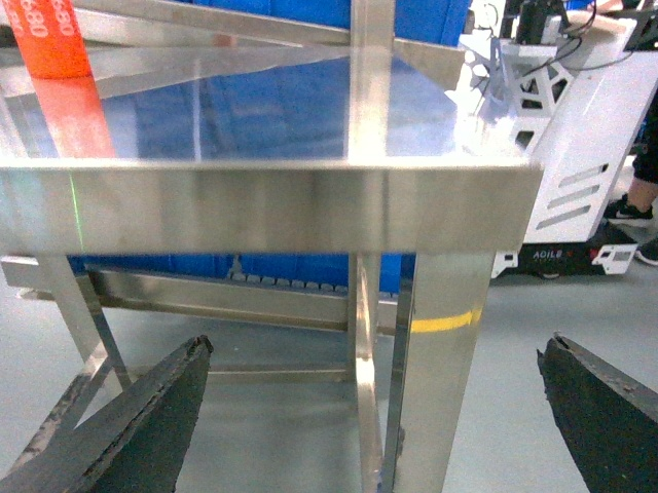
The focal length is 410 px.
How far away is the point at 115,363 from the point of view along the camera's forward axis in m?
0.914

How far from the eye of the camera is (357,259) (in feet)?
2.692

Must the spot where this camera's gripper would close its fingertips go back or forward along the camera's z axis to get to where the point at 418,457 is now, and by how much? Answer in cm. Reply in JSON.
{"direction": "forward", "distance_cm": 16.9}

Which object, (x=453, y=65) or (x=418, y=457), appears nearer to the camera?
(x=418, y=457)

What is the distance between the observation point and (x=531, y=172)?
17.1 centimetres

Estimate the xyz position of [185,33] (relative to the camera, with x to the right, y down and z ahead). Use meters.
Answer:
(-0.234, -0.351, 0.637)

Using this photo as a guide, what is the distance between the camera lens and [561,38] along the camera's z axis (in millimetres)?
1063

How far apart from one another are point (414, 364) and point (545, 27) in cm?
111.0

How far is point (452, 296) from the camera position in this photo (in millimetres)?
208

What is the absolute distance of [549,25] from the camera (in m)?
1.006

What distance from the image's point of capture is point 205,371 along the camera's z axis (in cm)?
10.4

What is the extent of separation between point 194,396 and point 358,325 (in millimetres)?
772

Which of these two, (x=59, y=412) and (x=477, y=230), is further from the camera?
(x=59, y=412)

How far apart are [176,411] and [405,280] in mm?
154

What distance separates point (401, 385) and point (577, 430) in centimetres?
16.3

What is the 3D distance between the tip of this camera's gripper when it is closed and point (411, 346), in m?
0.131

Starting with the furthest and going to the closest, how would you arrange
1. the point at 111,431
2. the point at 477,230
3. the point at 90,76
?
the point at 90,76
the point at 477,230
the point at 111,431

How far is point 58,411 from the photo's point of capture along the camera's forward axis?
769 mm

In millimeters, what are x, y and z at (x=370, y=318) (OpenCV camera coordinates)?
(72, 128, 843)

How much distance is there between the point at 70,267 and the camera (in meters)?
0.773

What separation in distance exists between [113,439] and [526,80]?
1.407 m

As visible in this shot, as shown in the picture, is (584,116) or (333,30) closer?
(333,30)

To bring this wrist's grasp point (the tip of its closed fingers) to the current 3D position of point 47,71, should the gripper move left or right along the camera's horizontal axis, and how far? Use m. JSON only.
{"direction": "left", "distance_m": 0.256}

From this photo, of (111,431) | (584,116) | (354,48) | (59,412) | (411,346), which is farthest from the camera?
(584,116)

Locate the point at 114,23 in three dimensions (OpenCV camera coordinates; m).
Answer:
(-0.340, -0.361, 0.628)

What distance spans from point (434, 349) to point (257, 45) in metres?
0.598

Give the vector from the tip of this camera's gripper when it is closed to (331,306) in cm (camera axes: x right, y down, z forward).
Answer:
(-1.8, 9.6, 87.6)
